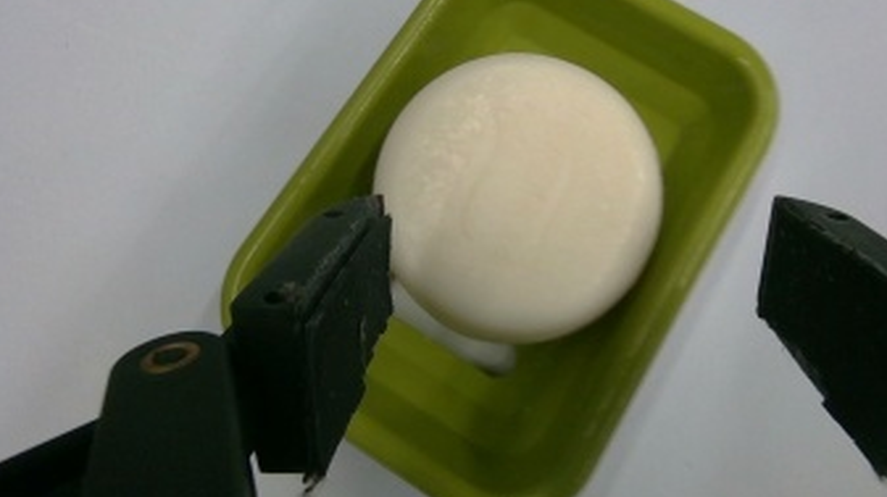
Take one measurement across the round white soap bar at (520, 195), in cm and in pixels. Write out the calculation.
Actual size ≈ 6.5 cm
Endpoints: (489, 56), (552, 336)
Size in pixels = sqrt((552 - 489)^2 + (336 - 56)^2) = 287 px
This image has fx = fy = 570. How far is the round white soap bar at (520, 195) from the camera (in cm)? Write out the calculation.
Distance from the camera = focal length * actual size / size in pixels = 570 * 6.5 / 287 = 12.9 cm
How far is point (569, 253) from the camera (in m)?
0.122
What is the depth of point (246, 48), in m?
0.185
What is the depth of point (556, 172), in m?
0.126
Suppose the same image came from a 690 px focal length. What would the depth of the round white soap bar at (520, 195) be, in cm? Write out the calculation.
Distance from the camera = focal length * actual size / size in pixels = 690 * 6.5 / 287 = 15.6 cm
